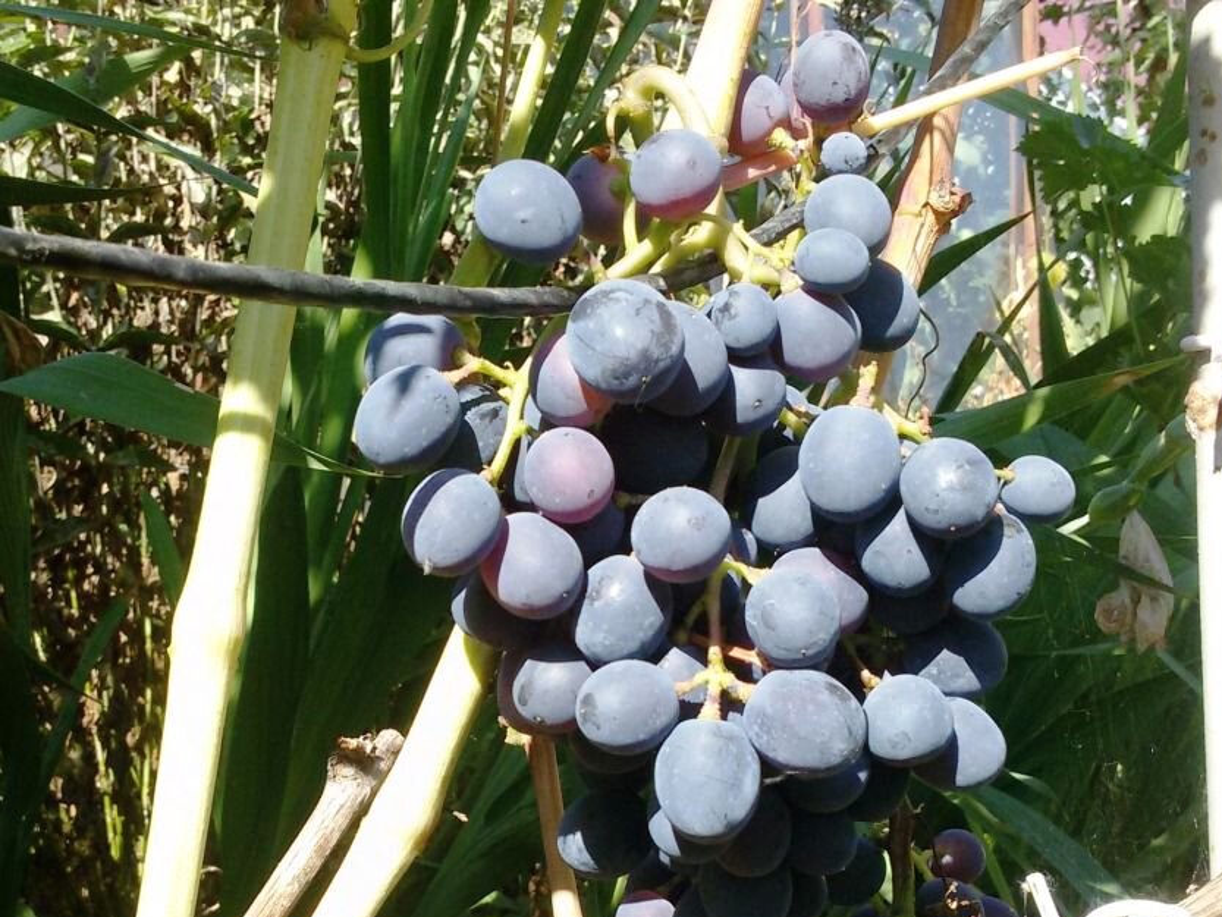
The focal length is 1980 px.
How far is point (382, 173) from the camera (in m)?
0.679
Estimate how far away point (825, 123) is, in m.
0.414
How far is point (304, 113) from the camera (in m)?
0.403
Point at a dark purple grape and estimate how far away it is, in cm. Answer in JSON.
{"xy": [804, 722], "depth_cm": 36.5}
